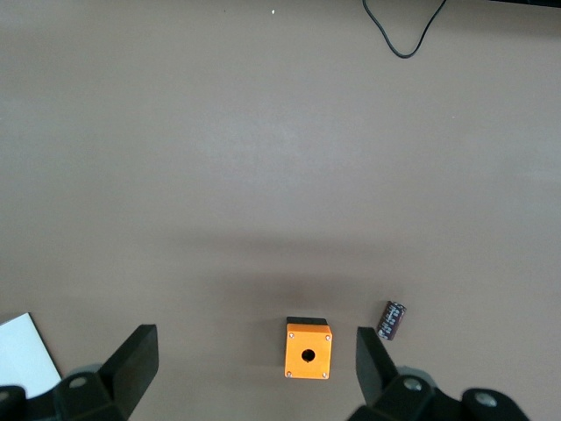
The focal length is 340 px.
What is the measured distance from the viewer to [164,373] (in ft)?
1.98

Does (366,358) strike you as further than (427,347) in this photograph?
No

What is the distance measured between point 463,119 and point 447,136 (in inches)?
1.55

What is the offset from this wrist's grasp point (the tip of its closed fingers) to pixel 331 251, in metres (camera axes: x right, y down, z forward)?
(0.096, 0.009, 0.429)

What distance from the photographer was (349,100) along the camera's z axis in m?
0.57

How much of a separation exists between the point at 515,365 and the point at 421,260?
26.9 centimetres

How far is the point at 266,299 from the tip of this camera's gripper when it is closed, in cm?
44.4

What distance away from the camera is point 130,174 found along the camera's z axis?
57.5cm

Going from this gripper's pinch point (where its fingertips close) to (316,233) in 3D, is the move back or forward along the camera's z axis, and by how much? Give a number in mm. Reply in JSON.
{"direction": "forward", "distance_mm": 426}

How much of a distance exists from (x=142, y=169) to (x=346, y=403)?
1.814ft

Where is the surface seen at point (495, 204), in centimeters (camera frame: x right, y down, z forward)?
(37.5, -1.2, 59.3)

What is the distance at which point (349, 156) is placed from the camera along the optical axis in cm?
58.1

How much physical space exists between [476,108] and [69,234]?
0.73 metres

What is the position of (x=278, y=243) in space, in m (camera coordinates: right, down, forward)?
(-0.008, 0.055, 0.590)

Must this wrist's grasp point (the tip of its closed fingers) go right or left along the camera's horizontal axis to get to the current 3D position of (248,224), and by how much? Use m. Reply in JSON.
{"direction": "left", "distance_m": 0.048}

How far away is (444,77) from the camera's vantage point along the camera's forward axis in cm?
57.4

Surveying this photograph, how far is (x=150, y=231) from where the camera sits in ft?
1.91

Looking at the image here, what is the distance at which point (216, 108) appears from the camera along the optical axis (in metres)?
0.57

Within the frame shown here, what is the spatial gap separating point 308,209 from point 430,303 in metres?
0.28

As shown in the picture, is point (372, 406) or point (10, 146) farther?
point (10, 146)

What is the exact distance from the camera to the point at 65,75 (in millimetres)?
560

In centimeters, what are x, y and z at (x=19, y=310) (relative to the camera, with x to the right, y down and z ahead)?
(-46.1, 17.4, 58.9)

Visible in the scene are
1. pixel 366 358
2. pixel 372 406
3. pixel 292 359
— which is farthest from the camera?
pixel 292 359

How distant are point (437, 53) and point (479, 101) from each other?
4.25 inches

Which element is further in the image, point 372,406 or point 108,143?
point 108,143

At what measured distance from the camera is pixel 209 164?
0.58 m

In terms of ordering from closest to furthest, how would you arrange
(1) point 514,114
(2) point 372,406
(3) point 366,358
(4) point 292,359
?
(2) point 372,406 < (3) point 366,358 < (4) point 292,359 < (1) point 514,114
